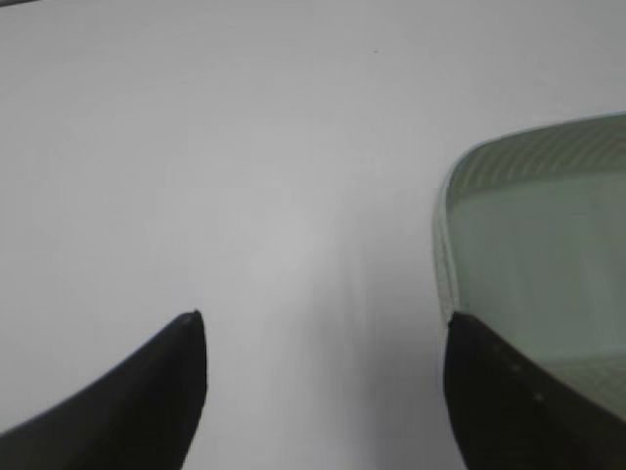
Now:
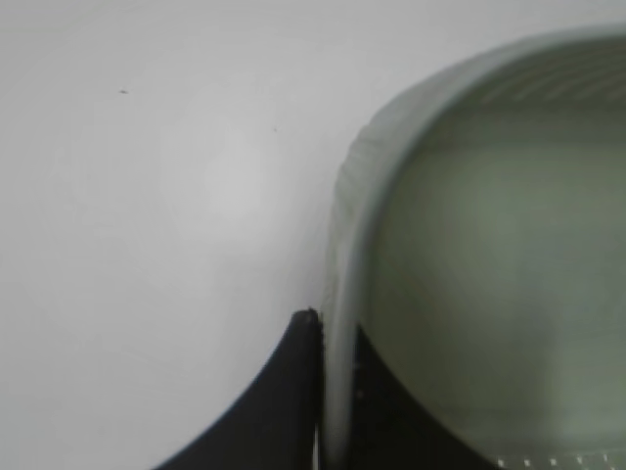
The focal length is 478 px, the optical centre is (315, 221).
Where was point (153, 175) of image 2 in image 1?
[240, 222]
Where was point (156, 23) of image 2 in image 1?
[243, 100]
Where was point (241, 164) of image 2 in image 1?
[313, 210]
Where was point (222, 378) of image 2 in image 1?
[302, 401]
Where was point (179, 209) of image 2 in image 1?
[262, 250]
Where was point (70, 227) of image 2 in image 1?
[173, 268]
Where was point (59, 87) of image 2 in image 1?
[165, 154]
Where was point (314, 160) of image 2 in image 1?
[376, 204]
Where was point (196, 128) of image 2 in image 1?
[275, 182]
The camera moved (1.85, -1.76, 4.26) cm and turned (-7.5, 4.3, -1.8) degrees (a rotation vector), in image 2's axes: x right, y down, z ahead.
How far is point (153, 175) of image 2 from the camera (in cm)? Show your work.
In image 1: (240, 222)
Lens distortion: small
Corrected for the turn = (240, 222) rotated by (7.5, -4.3, 1.8) degrees = (203, 156)
Shift in x = 203 − 153 = 50 px
Pixels from centre = 203 − 315 = -112 px
Depth = (focal length × move right − pixels from centre × move ahead) ÷ shift = (478 × 1.85 − (-112) × 4.26) ÷ 50 = (884.3 − (-477.12)) ÷ 50 = 1361.42 ÷ 50 = 27.2 cm
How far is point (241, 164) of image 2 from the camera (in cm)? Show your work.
In image 1: (313, 210)
Lens distortion: small
Corrected for the turn = (313, 210) rotated by (7.5, -4.3, 1.8) degrees = (278, 146)
Shift in x = 278 − 241 = 37 px
Pixels from centre = 278 − 315 = -37 px
Depth = (focal length × move right − pixels from centre × move ahead) ÷ shift = (478 × 1.85 − (-37) × 4.26) ÷ 37 = (884.3 − (-157.62)) ÷ 37 = 1041.92 ÷ 37 = 28.2 cm
